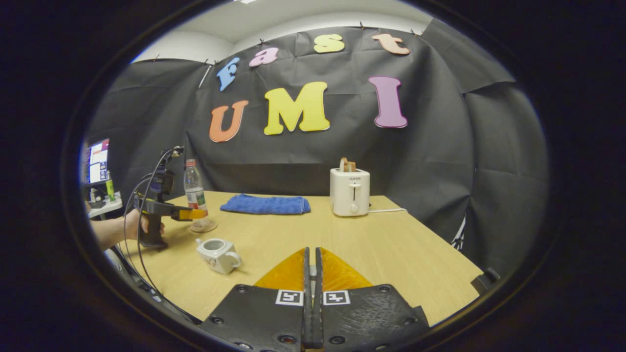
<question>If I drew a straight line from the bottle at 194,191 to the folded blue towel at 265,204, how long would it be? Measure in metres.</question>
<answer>0.302 metres</answer>
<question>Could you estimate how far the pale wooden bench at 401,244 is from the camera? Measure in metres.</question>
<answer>It's 0.297 metres away.</answer>
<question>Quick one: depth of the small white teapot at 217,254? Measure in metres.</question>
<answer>Roughly 0.186 metres from the viewpoint.</answer>
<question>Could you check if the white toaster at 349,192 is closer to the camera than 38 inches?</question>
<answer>Yes</answer>
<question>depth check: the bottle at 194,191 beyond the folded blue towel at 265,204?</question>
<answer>No</answer>
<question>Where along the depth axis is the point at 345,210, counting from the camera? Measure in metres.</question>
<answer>Roughly 0.502 metres.</answer>
